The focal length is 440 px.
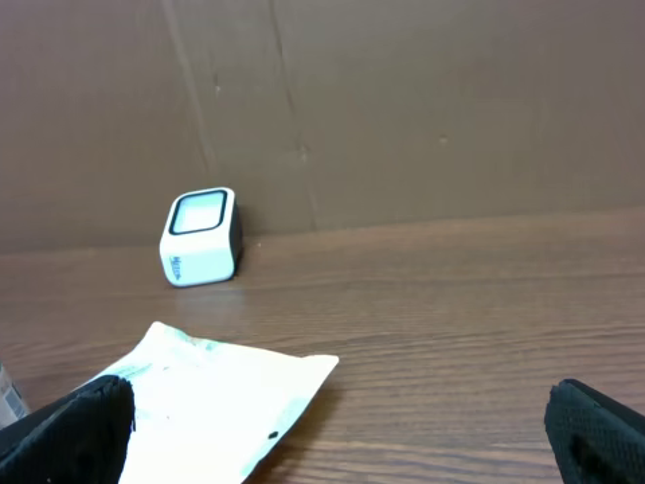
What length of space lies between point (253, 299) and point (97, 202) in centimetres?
38.0

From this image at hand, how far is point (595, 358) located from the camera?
33.6 cm

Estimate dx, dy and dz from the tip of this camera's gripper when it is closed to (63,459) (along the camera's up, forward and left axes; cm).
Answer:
(-0.2, -2.0, 4.8)

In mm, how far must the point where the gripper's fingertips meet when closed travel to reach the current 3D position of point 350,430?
248

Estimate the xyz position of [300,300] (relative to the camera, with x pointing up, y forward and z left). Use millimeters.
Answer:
(-66, 494, 24)

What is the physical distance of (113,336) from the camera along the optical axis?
0.493 m

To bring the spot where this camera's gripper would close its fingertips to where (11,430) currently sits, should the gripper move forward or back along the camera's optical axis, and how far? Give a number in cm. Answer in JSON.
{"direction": "back", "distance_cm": 2.6}

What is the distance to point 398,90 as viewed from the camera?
559 mm

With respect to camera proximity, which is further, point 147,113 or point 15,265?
point 15,265

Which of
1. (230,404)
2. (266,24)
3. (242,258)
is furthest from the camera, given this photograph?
(242,258)

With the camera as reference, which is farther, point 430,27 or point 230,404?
point 430,27

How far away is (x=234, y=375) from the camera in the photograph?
0.352 m

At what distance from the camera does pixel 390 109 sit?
0.572m

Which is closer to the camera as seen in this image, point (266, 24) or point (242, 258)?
point (266, 24)

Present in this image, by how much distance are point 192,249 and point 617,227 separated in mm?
523

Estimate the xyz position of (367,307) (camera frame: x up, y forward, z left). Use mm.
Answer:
(-69, 459, -48)

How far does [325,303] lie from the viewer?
0.479 meters

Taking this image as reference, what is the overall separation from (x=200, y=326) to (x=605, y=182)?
538mm

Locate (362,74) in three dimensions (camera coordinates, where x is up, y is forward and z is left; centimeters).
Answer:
(21.6, 55.9, -5.2)

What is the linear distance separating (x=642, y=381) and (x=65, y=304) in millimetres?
639

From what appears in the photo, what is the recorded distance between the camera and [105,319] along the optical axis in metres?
0.531

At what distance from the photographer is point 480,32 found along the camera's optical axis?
20.15 inches

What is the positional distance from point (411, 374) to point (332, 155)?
0.350 metres

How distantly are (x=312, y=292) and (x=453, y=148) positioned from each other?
0.272 meters

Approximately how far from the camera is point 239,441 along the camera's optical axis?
296 millimetres

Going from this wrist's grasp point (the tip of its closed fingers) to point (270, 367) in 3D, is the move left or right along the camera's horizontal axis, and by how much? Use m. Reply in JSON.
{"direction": "left", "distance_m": 0.045}

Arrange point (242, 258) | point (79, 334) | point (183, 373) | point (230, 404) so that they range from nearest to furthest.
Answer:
point (230, 404) < point (183, 373) < point (79, 334) < point (242, 258)
